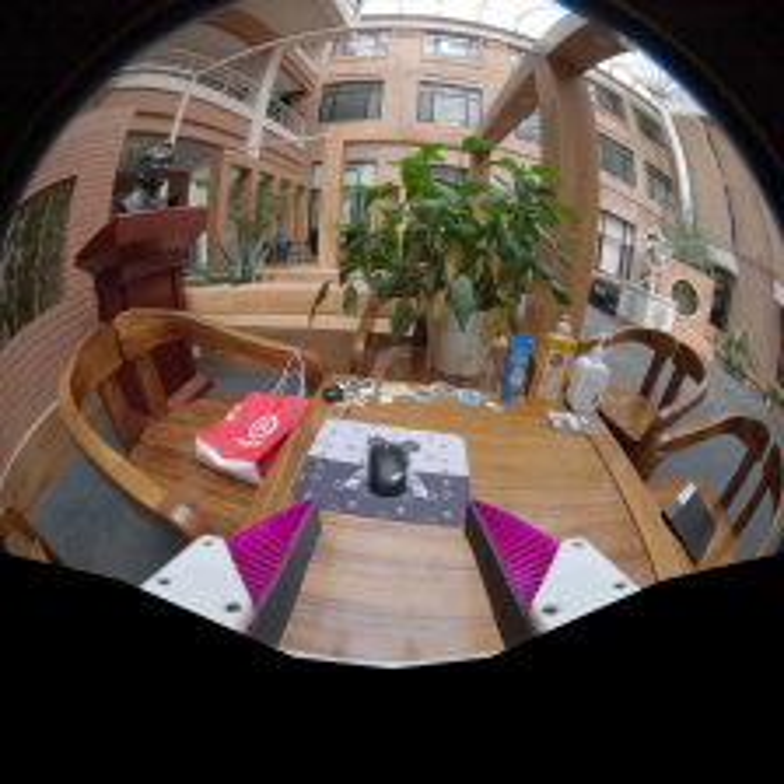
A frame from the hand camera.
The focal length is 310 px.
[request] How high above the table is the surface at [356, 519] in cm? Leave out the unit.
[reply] 0.0
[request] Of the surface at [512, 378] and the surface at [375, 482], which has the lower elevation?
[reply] surface at [375, 482]
